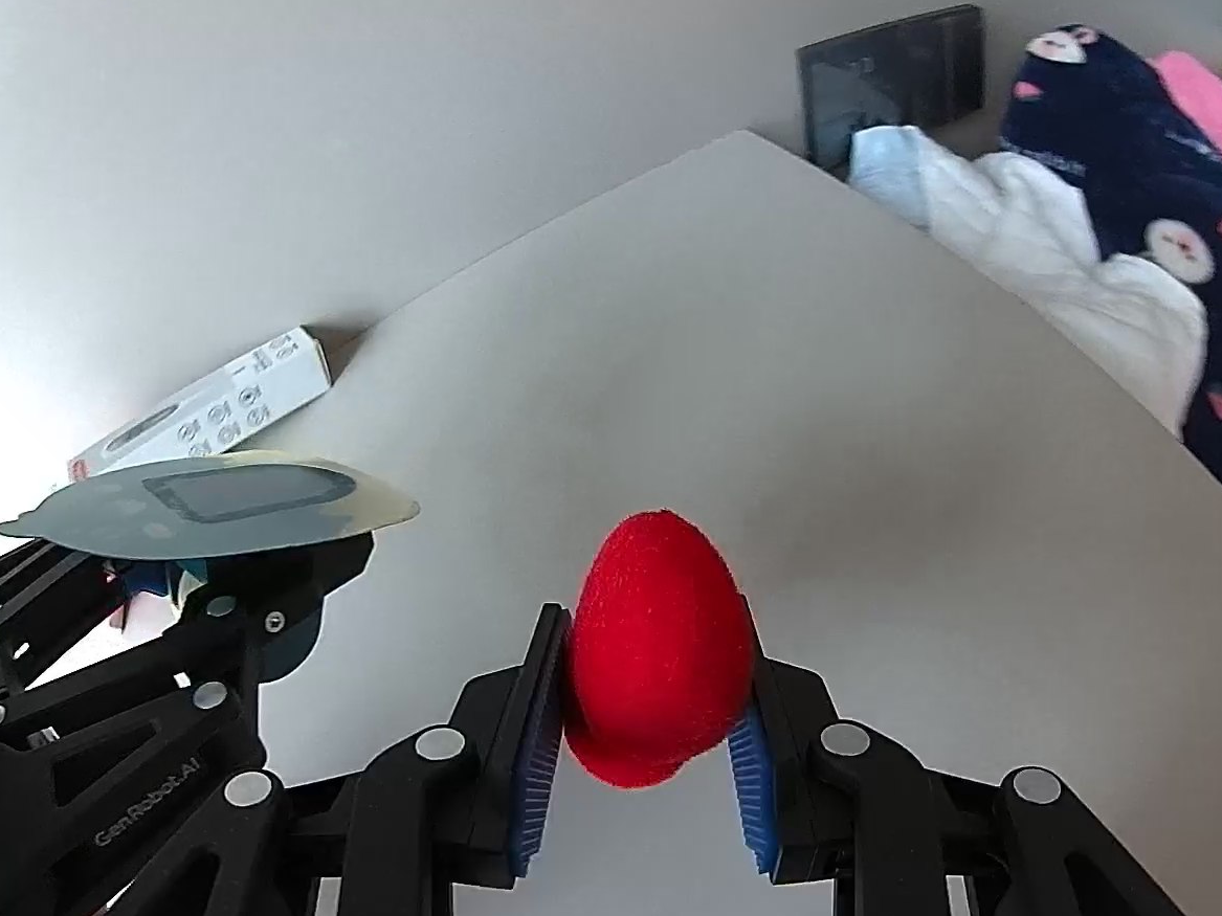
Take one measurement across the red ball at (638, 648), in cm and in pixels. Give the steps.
Real span ≈ 3.2 cm
Edge pixels: (570, 633), (754, 674)
Apparent span = √((754 - 570)² + (674 - 633)²) = 189 px
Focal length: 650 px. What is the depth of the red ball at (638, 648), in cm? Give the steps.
Distance from the camera = focal length × real span / apparent span = 650 × 3.2 / 189 = 11.0 cm
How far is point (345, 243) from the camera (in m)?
0.263
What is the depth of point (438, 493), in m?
0.233
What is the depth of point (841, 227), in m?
0.262
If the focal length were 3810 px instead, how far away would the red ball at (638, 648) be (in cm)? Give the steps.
Distance from the camera = focal length × real span / apparent span = 3810 × 3.2 / 189 = 64.5 cm
